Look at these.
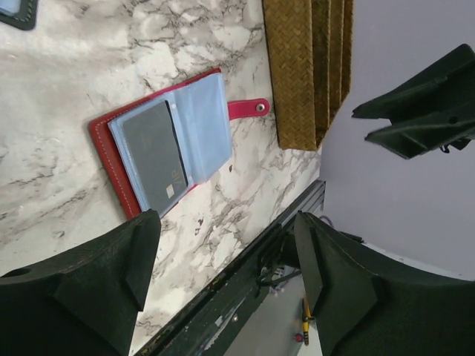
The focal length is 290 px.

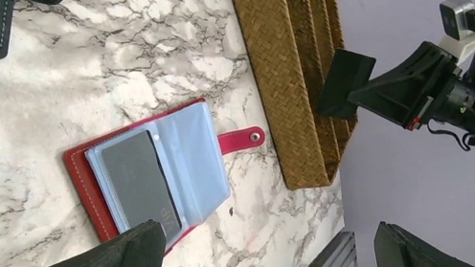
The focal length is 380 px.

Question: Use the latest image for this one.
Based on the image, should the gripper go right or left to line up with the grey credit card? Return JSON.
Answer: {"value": "left"}

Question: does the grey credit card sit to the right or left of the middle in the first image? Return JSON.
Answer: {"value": "left"}

